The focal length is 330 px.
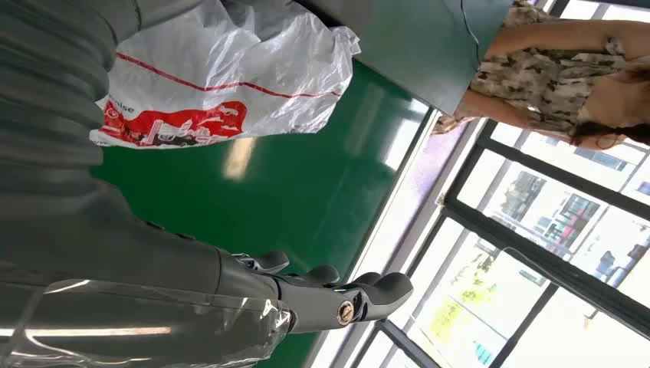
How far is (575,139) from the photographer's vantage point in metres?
0.842

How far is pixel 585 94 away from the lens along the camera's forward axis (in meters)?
0.797

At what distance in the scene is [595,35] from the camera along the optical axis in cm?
76.6

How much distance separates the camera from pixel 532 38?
2.684ft

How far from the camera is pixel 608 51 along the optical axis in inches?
30.04

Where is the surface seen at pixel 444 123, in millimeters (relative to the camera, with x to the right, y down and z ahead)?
(346, -186, 951)

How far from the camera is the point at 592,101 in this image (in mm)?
792

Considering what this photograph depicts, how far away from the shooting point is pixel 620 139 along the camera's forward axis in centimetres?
78.6

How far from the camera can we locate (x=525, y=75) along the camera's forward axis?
840 mm

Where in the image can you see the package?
[221,76]
